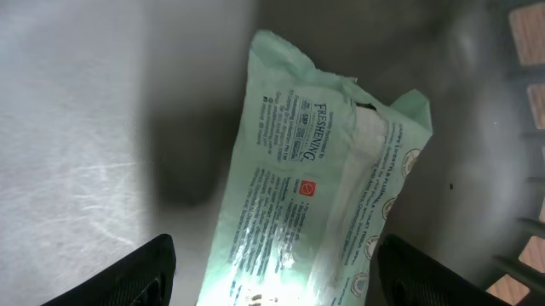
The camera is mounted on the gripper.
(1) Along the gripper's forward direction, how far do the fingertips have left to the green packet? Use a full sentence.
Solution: The forward offset of the green packet from the gripper's fingertips along the gripper's axis is 0.013 metres.
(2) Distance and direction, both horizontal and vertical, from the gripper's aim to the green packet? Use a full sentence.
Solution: Aligning the claw with the green packet in the end effector's frame takes 0.019 metres to the right and 0.034 metres up.
